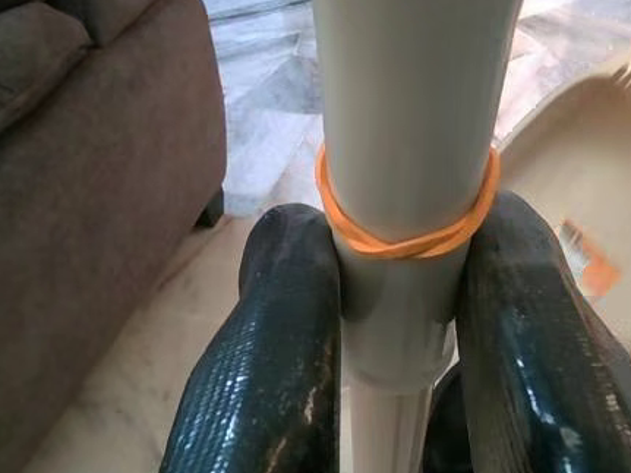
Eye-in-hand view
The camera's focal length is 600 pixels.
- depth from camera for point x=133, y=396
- About 94.8 cm from the camera.
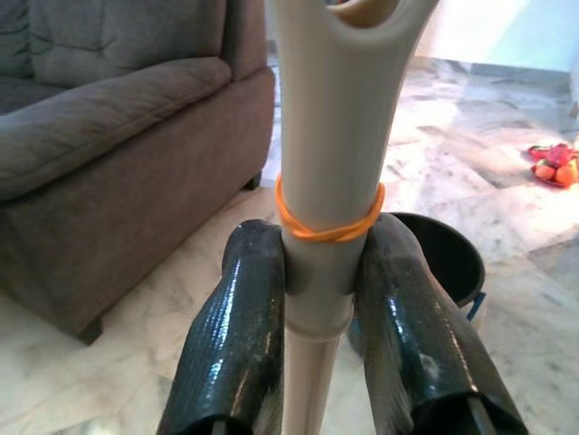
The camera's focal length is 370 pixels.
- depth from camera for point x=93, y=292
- About 83.8 cm from the camera.
